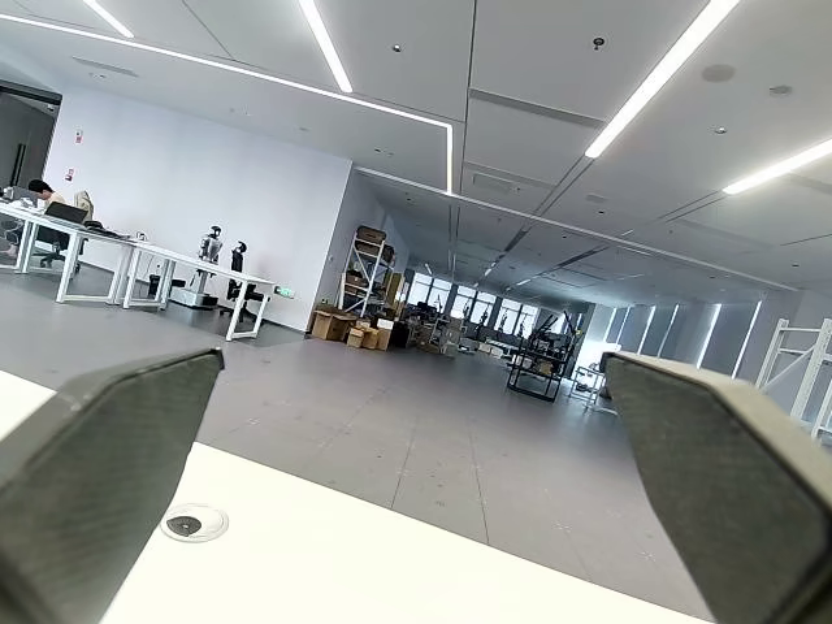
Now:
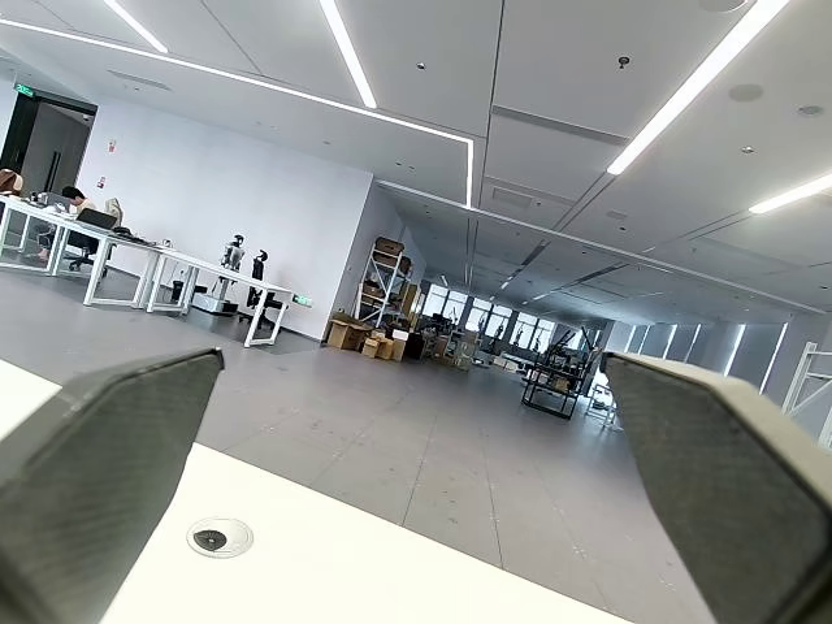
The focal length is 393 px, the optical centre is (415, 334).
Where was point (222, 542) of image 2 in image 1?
[197, 527]
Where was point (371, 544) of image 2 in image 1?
[349, 523]
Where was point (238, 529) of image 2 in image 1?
[214, 515]
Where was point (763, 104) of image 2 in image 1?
[735, 85]
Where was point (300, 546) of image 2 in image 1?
[278, 528]
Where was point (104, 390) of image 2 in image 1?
on the gripper
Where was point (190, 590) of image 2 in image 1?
[165, 574]
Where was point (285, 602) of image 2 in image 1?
[262, 581]
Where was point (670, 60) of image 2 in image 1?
[644, 41]
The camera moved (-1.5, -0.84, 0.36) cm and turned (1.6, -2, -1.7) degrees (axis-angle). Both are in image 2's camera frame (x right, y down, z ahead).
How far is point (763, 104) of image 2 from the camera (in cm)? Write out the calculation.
Same point in image 1: (735, 85)
Lens distortion: small
With the camera's turn undone = (735, 85) rotated by (-1.6, 2, 1.7) degrees = (760, 103)
Parallax in x = 760 - 763 = -3 px, too small to triangulate
Depth by eye ≈ 202.9 cm
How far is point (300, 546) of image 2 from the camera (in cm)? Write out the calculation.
Same point in image 1: (278, 528)
Lens distortion: small
With the camera's turn undone = (278, 528) rotated by (-1.6, 2, 1.7) degrees = (286, 535)
Parallax in x = 286 - 300 = -14 px
Pixels from centre = 286 - 415 = -129 px
Depth = (focal length · move right - pixels from centre · move ahead) / parallax = (393 · (-1.5) - (-129) · 0.36) / (-14) = (-589.5 - (-46.44)) / (-14) = -543.06 / (-14) = 38.8 cm
